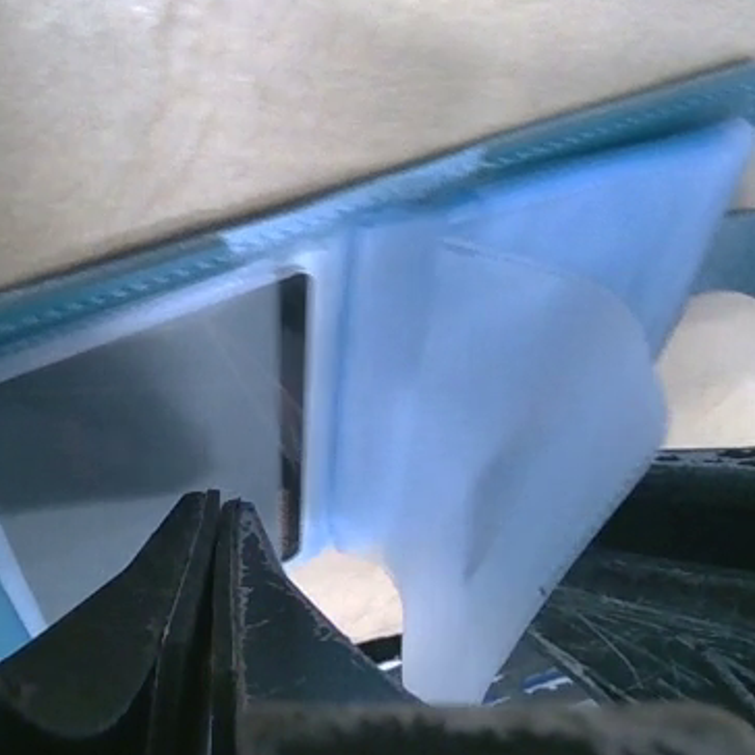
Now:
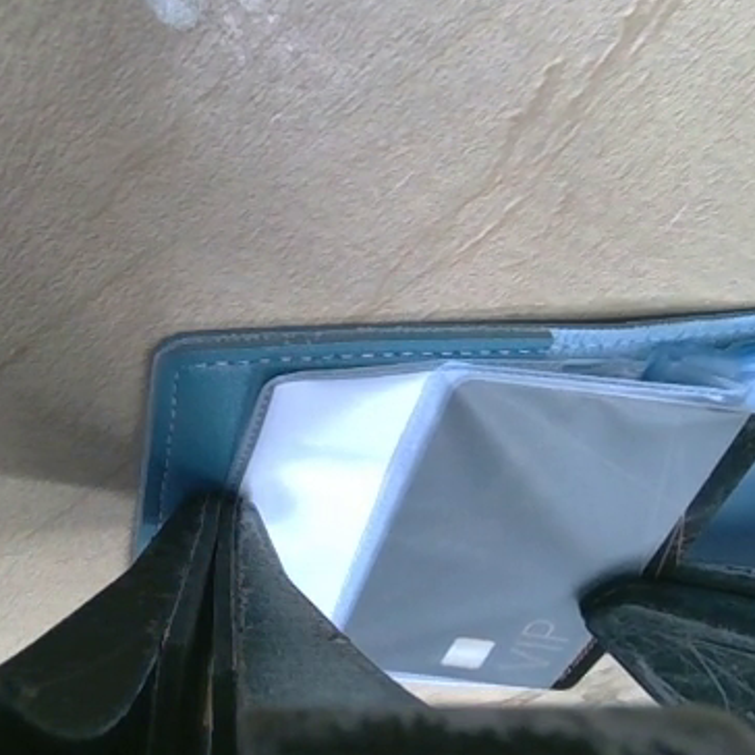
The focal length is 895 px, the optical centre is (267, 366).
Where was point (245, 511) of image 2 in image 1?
moved
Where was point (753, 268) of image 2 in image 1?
[503, 105]
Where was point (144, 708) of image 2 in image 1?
on the gripper
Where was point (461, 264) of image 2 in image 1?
[183, 185]
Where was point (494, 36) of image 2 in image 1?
out of view
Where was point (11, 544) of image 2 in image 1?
out of view
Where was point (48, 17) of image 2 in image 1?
out of view
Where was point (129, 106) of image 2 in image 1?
out of view
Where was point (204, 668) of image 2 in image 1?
on the gripper
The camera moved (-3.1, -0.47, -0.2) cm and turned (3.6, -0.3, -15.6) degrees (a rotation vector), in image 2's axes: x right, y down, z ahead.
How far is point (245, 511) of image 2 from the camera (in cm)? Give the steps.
Match in image 1: it moved, so can't triangulate
Estimated depth ≈ 13.4 cm
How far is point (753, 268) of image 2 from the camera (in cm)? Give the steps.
Match in image 1: (503, 105)
Lens distortion: small
With the camera's turn undone = (503, 105) rotated by (-3.6, 0.3, 15.6) degrees = (558, 236)
Shift in x = 558 − 753 = -195 px
Pixels from centre = 558 − 267 = 291 px
Depth = (focal length × move right − pixels from centre × move ahead) ÷ shift = (895 × (-3.1) − 291 × (-0.2)) ÷ (-195) = (-2774.5 − (-58.2)) ÷ (-195) = -2716.3 ÷ (-195) = 13.9 cm
